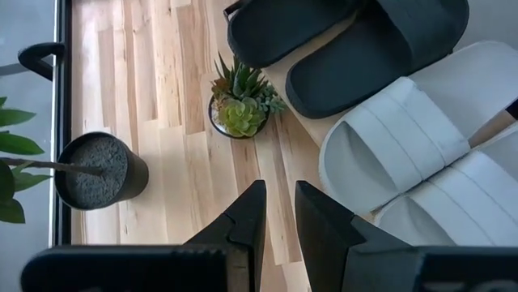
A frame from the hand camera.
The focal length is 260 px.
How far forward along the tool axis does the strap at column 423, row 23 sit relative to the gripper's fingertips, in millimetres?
Around 198 millimetres.
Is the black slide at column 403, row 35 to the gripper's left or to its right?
Right.
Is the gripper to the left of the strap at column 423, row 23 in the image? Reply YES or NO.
YES.
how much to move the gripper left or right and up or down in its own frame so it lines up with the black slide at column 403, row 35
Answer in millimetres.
Right 135 millimetres, then up 73 millimetres.
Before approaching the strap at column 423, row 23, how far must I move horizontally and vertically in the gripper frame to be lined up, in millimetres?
Right 156 millimetres, then up 85 millimetres.
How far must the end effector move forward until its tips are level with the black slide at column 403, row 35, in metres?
Around 0.193 metres.
